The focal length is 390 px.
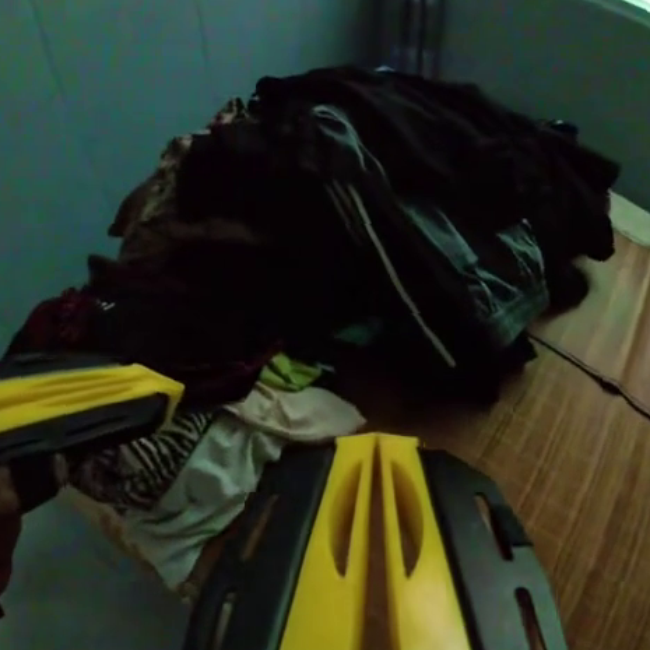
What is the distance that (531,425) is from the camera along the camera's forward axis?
0.81 m

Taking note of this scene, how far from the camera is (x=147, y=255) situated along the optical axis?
37.72 inches

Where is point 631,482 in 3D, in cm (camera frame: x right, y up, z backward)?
(73.6, -32.8, -69.4)

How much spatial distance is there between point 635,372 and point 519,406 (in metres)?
0.42

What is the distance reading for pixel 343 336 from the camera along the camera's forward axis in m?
0.85

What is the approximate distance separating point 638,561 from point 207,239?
121.3cm

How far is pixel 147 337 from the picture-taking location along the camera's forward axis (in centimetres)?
70.6

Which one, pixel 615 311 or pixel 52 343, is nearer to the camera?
pixel 52 343

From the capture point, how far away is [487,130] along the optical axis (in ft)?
3.03

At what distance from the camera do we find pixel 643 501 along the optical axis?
66.0cm

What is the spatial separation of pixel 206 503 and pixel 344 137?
2.655 feet

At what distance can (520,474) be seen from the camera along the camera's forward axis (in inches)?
29.15

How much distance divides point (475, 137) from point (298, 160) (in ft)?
1.41

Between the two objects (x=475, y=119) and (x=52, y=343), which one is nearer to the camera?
(x=52, y=343)

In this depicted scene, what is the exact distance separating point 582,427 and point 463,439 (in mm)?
322

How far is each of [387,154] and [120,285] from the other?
0.65 metres

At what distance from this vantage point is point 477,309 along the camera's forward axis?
0.79 m

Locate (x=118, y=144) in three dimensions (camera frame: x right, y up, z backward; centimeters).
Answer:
(-93.7, 87.6, -164.7)

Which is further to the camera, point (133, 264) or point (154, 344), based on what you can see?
point (133, 264)

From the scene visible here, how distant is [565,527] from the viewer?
0.65m

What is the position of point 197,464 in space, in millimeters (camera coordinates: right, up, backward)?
(-244, -244, -680)
